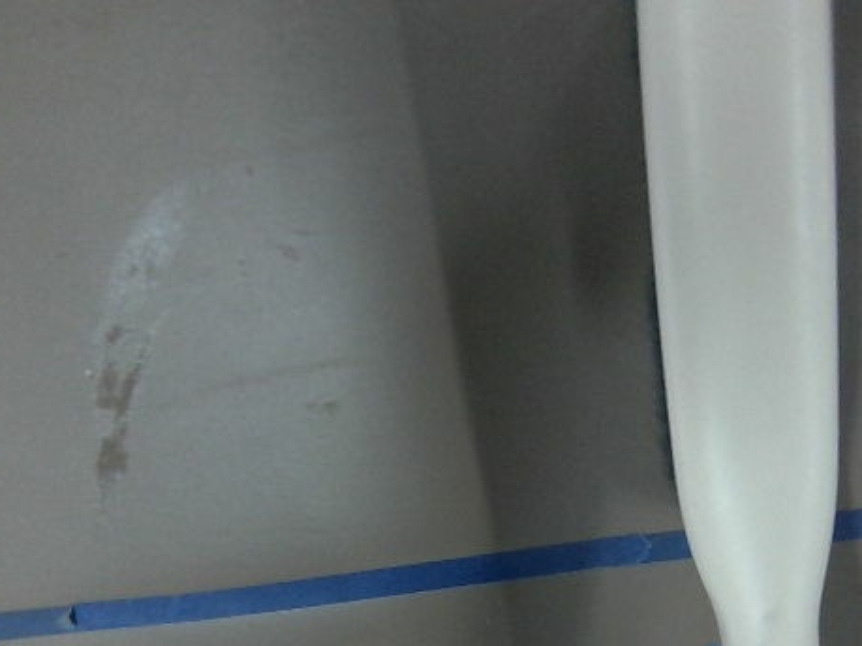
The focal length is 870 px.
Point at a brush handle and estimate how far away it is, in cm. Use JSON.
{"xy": [737, 70], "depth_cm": 17.2}
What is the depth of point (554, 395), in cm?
25.3
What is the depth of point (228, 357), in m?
0.252
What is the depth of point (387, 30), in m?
0.223
